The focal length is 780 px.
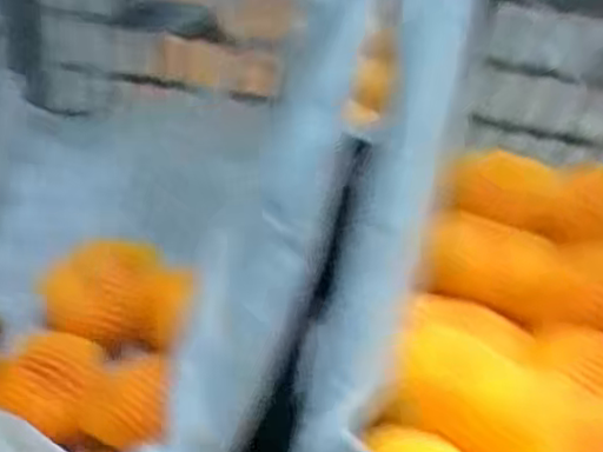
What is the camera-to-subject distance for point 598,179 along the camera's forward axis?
0.773m

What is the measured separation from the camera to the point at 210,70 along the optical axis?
778 mm

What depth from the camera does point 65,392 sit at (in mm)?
636

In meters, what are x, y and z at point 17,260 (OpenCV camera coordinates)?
(-0.272, 0.031, 0.715)

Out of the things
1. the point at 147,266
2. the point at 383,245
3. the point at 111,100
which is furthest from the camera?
the point at 111,100

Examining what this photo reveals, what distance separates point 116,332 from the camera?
2.250 feet

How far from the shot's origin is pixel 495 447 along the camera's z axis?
483mm

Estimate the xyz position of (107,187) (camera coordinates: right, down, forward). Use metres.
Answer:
(-0.216, -0.044, 0.858)

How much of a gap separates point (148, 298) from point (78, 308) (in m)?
0.075

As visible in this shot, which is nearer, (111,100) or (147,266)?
(147,266)

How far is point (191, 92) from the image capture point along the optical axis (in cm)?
80.5

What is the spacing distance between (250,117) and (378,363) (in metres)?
0.460

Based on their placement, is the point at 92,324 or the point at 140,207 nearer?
the point at 92,324

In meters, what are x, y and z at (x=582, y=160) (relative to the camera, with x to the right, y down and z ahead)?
(0.237, -0.054, 0.776)

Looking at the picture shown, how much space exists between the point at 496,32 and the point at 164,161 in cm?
34.6

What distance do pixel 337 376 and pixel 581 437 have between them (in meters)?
0.172

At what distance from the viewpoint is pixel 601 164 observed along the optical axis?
0.776 meters

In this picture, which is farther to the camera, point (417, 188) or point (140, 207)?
point (140, 207)

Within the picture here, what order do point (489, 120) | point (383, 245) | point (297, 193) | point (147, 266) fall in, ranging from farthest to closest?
point (489, 120) → point (147, 266) → point (297, 193) → point (383, 245)

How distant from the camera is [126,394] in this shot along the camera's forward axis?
0.643 meters

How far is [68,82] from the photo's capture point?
822 millimetres

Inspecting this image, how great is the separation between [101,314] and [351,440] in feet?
1.262

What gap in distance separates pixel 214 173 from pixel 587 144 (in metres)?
0.339
